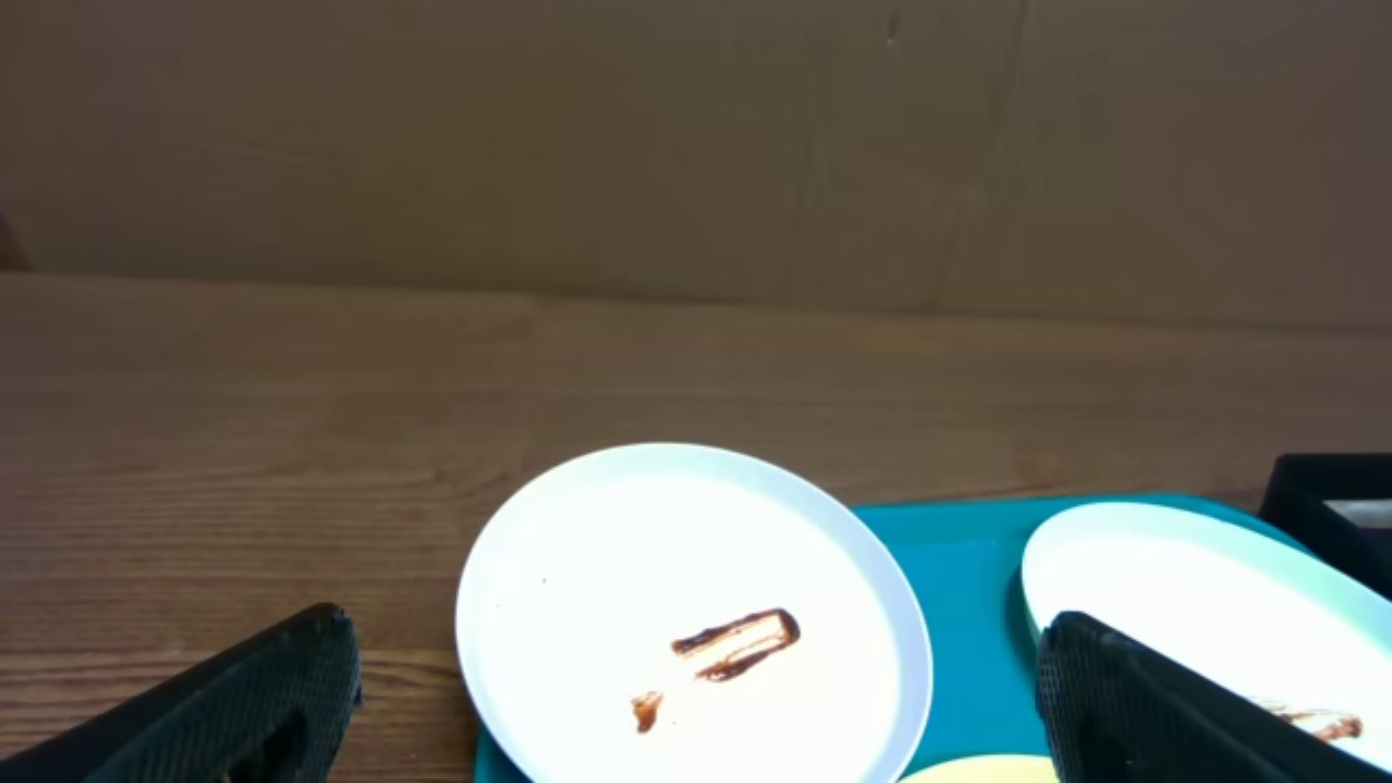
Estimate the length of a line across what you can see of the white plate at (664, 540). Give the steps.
True size ≈ 18.1 cm
Opposite edges: (457, 613), (921, 613)
Apparent size = 921 − 457 = 464 px
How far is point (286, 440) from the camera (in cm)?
39.3
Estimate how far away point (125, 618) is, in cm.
28.2
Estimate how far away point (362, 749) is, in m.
0.245
